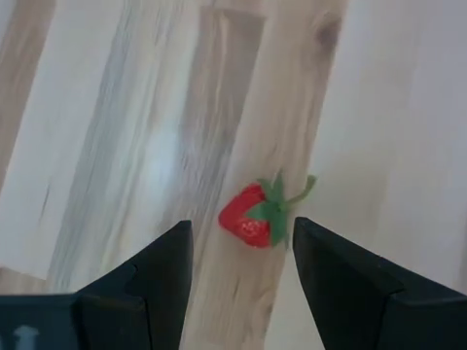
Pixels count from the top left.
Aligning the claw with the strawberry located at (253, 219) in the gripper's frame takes 0.011 meters to the right and 0.022 meters down.
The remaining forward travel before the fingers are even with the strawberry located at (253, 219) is 0.053 meters.
